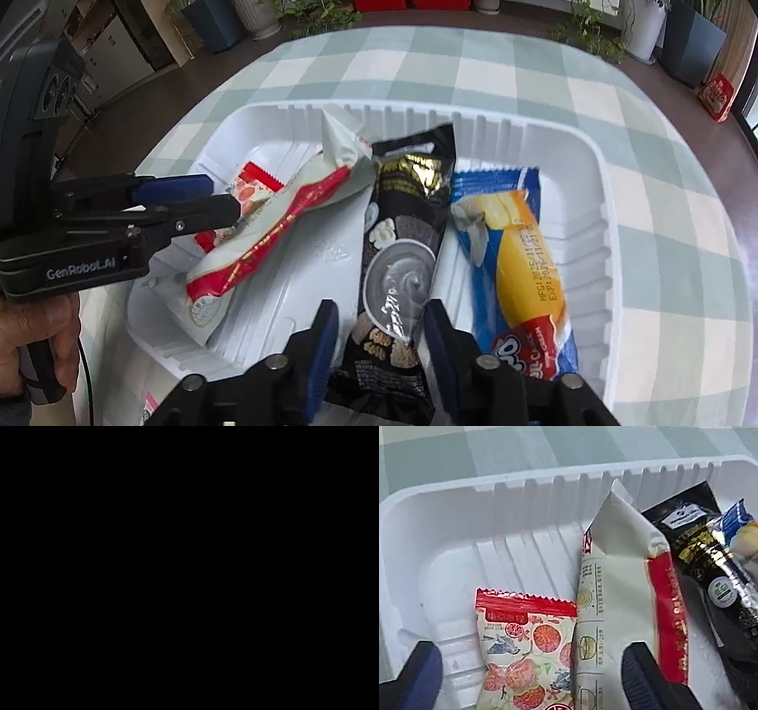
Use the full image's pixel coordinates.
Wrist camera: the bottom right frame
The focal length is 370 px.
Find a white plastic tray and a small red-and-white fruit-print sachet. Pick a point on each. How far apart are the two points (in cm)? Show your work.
White plastic tray: pixel (399, 556), depth ≈ 15.6 cm
Small red-and-white fruit-print sachet: pixel (524, 672), depth ≈ 14.7 cm
Difference in the image plane ≈ 7.3 cm
Depth difference = 15.6 - 14.7 = 0.9 cm
Total distance = √(difference in the image plane² + depth difference²) = √(7.3² + 0.9²) = 7.4 cm
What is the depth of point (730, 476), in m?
0.242
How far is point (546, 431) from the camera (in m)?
0.252
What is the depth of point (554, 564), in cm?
19.6
